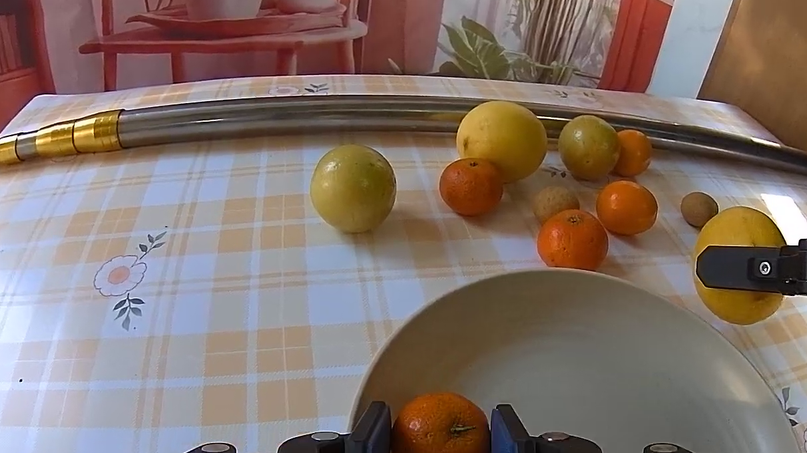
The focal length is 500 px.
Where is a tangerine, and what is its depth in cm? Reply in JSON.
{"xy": [570, 238], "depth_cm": 25.6}
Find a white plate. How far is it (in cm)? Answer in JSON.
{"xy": [588, 355], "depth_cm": 22.5}
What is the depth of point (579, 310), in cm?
23.2
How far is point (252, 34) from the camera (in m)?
0.652
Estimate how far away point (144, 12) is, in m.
0.583
